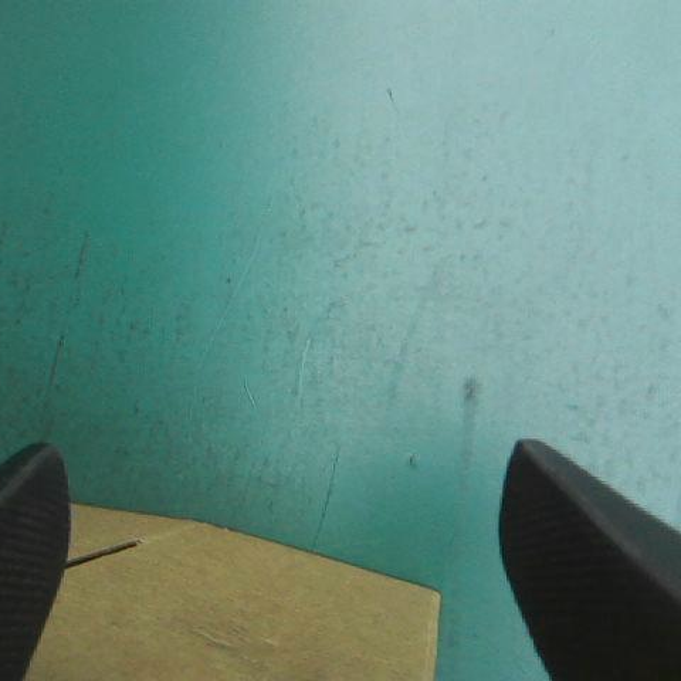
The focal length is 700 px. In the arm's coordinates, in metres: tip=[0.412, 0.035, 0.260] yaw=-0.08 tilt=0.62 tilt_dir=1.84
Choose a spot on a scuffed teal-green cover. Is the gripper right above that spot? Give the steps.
Scuffed teal-green cover: at (388, 212)
Spot straight below the gripper: (372, 477)
Offset right in the image ≈ 0.008 m
Offset up in the image ≈ 0.117 m
Image right, in the arm's axes = (cos(yaw), sin(yaw)) = (cos(-0.08), sin(-0.08)) = (0.997, -0.080)
Image up, in the arm's axes = (-sin(yaw), cos(yaw)) = (0.080, 0.997)
Move = offset right × image right + offset up × image up = 0.008 × (0.997, -0.080) + 0.117 × (0.080, 0.997) = (0.017, 0.116) m
Target = tip + move = (0.412, 0.035) + (0.017, 0.116) = (0.429, 0.151) m
Distance to move = √(0.017² + 0.116²) = 0.117 m
Lined up (within 0.02 m)? 0.117 ≥ 0.02, so no
